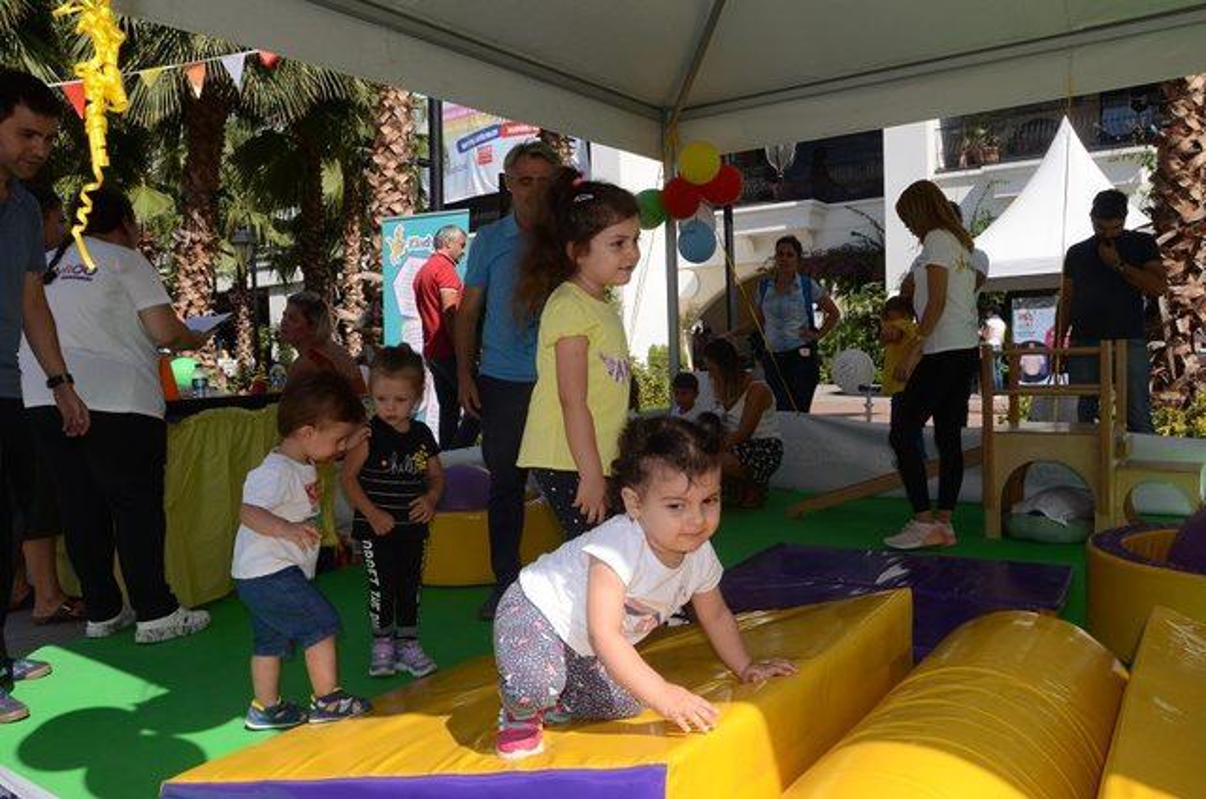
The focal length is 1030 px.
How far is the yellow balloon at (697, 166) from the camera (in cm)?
561.7
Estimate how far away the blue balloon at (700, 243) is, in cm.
643.8
